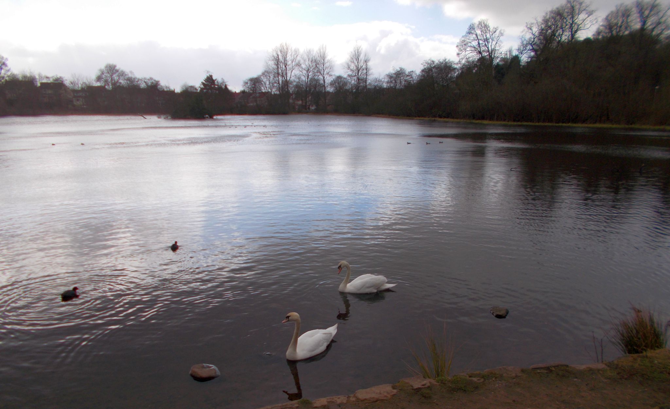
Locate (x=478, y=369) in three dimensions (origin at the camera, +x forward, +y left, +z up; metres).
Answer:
(4.54, -1.66, -1.91)

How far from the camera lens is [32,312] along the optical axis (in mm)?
5887

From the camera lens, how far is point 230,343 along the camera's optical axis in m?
5.11

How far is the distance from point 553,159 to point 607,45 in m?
36.1

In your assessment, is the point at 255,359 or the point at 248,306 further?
the point at 248,306

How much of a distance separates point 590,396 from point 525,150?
24627 mm

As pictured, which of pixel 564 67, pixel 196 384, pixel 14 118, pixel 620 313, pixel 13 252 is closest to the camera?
pixel 196 384

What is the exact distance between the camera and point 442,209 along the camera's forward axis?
11.5 m

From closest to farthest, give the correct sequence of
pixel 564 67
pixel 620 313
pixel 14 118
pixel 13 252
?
pixel 620 313
pixel 13 252
pixel 564 67
pixel 14 118

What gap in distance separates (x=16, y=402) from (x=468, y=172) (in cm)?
1681

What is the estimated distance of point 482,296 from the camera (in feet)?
20.7

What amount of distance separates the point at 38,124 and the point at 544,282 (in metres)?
66.9

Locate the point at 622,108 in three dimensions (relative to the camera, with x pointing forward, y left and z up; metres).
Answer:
(42.41, -31.01, 10.39)

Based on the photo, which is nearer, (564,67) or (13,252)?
(13,252)

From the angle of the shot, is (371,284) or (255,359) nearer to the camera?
(255,359)

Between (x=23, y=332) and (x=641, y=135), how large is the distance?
42909mm

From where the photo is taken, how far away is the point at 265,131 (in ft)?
153

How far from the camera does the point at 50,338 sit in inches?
207

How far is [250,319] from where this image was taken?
224 inches

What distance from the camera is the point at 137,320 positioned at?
18.7 ft

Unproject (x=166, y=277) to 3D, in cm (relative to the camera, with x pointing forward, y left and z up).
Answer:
(704, 303, -130)

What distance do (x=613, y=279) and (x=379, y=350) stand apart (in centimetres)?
469

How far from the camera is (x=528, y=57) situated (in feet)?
200
